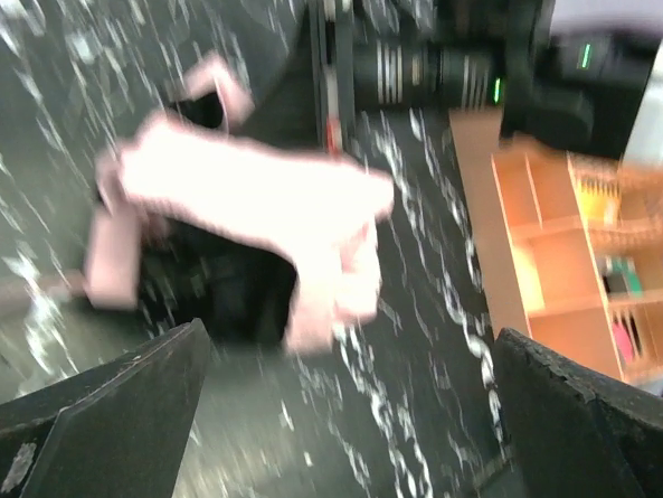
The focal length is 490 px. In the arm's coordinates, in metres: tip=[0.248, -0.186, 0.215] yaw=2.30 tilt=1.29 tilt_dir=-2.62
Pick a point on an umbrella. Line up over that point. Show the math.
Umbrella: pixel (246, 206)
Where the gripper would land: (163, 387)
Offset right in the picture: about -0.005 m, after correcting for the viewing angle (in raw pixels, the point is right of the landing spot)
Offset up in the picture: about 0.073 m
Picture right, in the arm's axes = (cos(yaw), sin(yaw)) = (cos(2.30), sin(2.30)) = (-0.666, 0.746)
Picture up, in the arm's axes = (-sin(yaw), cos(yaw)) = (-0.746, -0.666)
Move = offset right * picture right + offset up * picture up = -0.005 * (-0.666, 0.746) + 0.073 * (-0.746, -0.666) = (-0.051, -0.052) m
Goal = tip + move = (0.248, -0.186) + (-0.051, -0.052) = (0.197, -0.238) m
Length of the move = sqrt((-0.051)^2 + (-0.052)^2) = 0.073 m
Already lined up (within 0.02 m)? 0.073 >= 0.02, so no
